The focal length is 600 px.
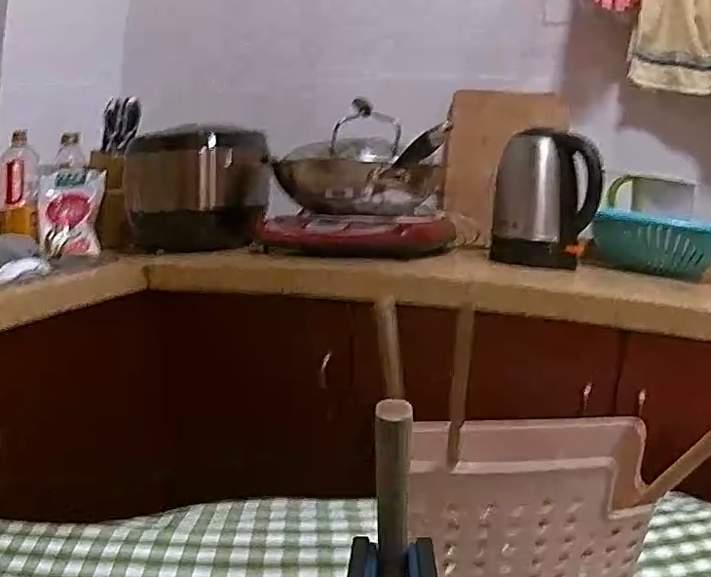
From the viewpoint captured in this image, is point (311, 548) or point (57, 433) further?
point (57, 433)

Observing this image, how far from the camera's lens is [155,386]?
97.7 cm

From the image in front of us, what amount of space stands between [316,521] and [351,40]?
1.176m

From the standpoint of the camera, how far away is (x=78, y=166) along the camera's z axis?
1162mm

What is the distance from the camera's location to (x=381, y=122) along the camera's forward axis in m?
0.955

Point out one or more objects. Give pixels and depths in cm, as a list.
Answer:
- kettle [539,186]: 93.0 cm
- pink perforated utensil holder [530,559]: 33.1 cm
- wooden chopstick [392,482]: 10.3 cm
- wooden counter [588,288]: 77.3 cm

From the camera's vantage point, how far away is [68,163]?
1159 millimetres

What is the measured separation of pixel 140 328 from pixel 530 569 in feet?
2.535

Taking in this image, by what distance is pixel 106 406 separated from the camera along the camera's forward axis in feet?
2.826

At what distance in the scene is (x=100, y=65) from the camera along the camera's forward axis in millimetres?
1522

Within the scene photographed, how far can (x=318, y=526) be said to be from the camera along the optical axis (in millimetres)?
517

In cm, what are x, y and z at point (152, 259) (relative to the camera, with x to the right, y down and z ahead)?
(-34.1, -5.9, 97.8)

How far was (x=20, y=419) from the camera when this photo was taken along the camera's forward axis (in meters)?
0.691

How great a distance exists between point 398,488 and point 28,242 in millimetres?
986

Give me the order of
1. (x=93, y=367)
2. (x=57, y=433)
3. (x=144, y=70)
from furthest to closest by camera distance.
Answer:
(x=144, y=70)
(x=93, y=367)
(x=57, y=433)

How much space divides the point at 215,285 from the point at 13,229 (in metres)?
0.539

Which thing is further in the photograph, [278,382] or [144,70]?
[144,70]

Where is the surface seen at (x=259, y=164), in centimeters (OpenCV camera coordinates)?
(-18.5, -24.4, 114.4)
